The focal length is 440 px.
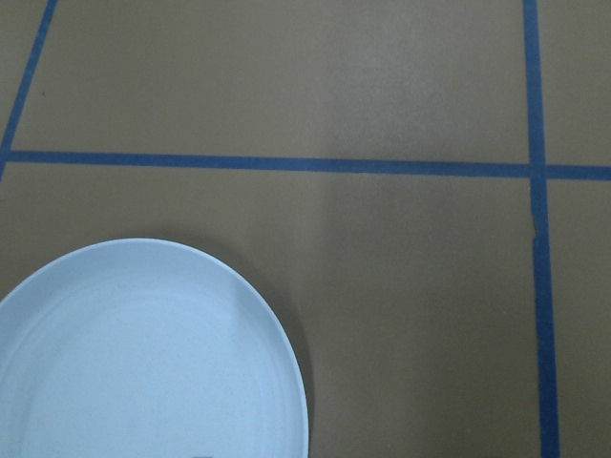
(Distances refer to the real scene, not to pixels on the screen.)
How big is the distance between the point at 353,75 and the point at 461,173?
10.6 cm

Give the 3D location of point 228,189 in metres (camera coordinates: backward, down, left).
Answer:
(-0.314, -0.027, 0.055)

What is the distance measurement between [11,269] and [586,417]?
386mm

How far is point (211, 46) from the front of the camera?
34.9cm

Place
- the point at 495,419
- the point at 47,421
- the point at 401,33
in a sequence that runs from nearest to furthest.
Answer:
the point at 495,419
the point at 47,421
the point at 401,33

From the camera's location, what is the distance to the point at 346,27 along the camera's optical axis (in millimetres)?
336

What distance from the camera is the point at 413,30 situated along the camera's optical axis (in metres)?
0.33

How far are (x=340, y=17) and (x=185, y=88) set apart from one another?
0.13 m

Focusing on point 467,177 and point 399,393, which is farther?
point 467,177

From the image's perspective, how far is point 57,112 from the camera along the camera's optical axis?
13.87 inches

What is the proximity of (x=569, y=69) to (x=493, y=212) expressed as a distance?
11.8 centimetres

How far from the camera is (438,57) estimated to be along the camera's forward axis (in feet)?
1.04

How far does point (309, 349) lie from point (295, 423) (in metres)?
0.04

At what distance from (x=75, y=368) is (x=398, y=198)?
24.0 centimetres

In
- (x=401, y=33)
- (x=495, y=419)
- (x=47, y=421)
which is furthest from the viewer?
(x=401, y=33)

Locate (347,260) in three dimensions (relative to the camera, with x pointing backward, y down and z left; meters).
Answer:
(-0.289, 0.021, -0.026)

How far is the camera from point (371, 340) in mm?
273

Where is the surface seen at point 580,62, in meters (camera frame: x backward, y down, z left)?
(-0.303, -0.114, -0.189)

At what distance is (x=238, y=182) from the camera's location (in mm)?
314

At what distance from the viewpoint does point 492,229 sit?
0.923 feet

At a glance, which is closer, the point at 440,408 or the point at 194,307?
the point at 440,408

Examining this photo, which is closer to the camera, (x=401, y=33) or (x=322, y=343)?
(x=322, y=343)

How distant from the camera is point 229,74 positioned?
33.9 cm
